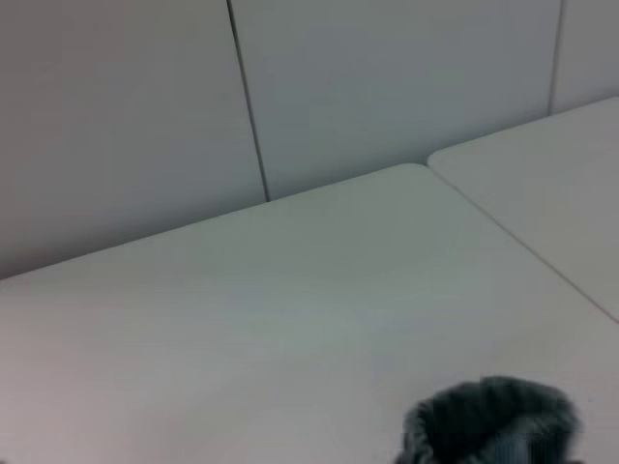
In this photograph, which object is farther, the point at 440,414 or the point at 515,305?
the point at 515,305

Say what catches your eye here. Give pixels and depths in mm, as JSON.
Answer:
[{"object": "pale panelled wall", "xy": [388, 87], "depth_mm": 666}, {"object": "waist", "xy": [493, 421], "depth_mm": 391}]

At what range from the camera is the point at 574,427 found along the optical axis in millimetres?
397

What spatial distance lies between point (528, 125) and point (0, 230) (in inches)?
24.64

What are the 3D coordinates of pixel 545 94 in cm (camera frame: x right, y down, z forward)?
(29.4, -17.8, 75.4)

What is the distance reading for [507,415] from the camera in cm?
39.3

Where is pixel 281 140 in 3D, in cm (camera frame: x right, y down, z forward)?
(-3.8, -10.4, 65.7)

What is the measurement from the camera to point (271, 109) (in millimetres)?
630

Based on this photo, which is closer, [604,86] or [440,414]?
[440,414]

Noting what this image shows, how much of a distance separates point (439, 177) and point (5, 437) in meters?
0.50

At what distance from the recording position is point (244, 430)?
426 mm

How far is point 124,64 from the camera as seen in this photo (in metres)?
0.55

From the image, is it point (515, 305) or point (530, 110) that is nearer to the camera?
point (515, 305)

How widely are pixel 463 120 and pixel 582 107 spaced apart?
0.17 metres

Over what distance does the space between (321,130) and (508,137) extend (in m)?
0.24

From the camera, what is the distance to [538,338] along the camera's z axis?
0.47 metres

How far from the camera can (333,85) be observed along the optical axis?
25.18 inches

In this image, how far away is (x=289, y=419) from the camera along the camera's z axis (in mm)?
430
